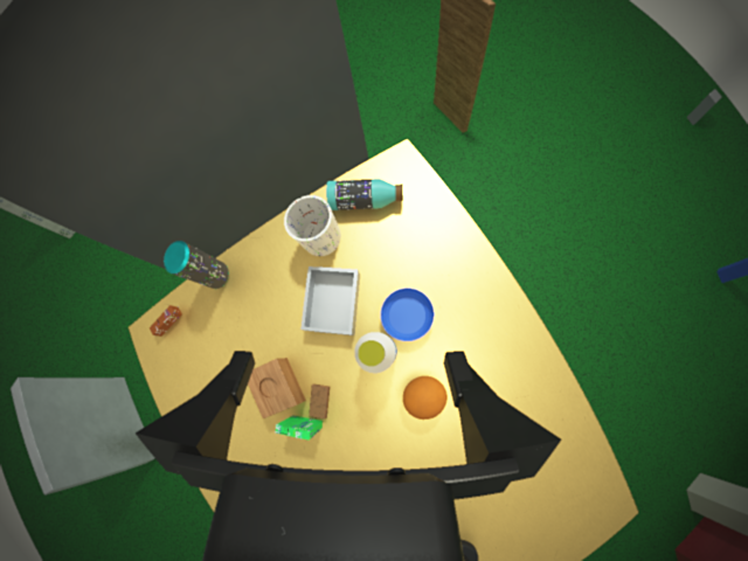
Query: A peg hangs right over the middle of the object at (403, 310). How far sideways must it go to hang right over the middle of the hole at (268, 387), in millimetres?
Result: 242 mm
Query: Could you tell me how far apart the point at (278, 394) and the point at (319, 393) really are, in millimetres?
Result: 66 mm
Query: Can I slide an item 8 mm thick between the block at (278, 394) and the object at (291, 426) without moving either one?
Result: Yes
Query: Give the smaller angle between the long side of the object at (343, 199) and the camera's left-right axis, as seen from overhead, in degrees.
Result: 0°
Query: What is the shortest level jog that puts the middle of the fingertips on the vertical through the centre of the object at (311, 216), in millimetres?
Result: 226 mm
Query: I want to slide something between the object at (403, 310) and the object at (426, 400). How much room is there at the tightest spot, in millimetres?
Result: 55 mm
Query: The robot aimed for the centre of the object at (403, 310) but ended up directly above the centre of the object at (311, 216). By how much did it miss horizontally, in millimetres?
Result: 200 mm
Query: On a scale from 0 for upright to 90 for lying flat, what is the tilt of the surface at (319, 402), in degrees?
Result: 89°
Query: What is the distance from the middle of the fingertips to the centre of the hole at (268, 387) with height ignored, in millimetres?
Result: 190 mm
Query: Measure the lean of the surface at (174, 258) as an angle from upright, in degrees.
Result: 90°
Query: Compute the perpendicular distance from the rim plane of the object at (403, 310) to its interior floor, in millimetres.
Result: 21 mm
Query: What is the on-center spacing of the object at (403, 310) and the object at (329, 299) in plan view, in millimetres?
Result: 122 mm
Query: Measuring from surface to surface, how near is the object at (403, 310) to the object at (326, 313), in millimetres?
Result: 40 mm
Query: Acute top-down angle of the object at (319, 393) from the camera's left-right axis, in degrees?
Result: 84°
